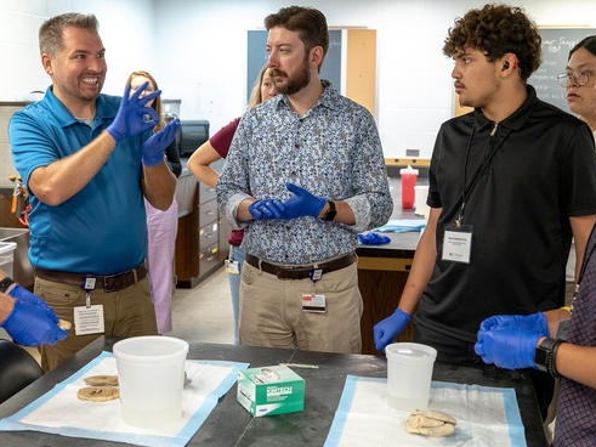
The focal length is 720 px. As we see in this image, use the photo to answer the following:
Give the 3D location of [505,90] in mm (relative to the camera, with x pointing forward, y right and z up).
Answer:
(2109, 596, 382)

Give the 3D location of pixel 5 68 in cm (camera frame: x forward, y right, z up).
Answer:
(499, -204, 108)

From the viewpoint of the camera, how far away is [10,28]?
5.04 meters

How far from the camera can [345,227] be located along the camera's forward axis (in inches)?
97.5

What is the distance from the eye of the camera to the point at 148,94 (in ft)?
7.61

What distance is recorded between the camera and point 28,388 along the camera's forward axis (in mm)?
1606

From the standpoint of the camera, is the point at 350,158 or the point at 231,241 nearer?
the point at 350,158

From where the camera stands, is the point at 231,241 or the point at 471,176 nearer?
the point at 471,176

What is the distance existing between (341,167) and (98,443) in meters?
1.41

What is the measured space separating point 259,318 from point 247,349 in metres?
0.60

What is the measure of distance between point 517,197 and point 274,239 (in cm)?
82

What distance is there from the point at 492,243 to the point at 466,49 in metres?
0.57

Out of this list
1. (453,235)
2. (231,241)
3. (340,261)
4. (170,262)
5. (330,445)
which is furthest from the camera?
(170,262)

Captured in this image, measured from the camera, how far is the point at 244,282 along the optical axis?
2.58 m

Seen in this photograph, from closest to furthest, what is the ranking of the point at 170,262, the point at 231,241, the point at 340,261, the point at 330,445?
the point at 330,445
the point at 340,261
the point at 231,241
the point at 170,262

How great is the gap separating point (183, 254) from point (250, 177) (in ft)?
10.9

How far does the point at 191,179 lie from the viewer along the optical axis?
218 inches

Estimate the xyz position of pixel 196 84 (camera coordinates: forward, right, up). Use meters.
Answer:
(7.86, -1.11, 1.52)

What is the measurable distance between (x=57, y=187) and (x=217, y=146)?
4.78ft

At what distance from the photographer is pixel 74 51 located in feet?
7.76

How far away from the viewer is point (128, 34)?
23.6ft

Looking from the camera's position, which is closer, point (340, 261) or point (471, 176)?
point (471, 176)

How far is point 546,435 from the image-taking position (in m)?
1.47
